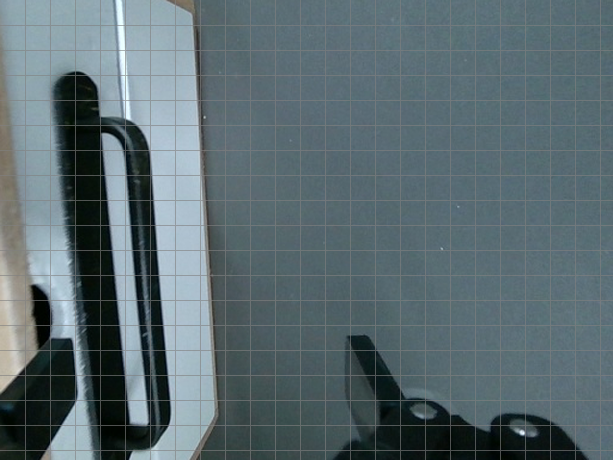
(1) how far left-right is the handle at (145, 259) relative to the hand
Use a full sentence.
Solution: The side-to-side move that centers the gripper on the handle at (145, 259) is 0.033 m to the left.
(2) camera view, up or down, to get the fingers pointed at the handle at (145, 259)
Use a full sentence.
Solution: To face the handle at (145, 259) head-on, the arm should shift in its camera frame up.
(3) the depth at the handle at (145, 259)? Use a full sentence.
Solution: Relative to the camera, the handle at (145, 259) sits at a depth of 0.211 m.
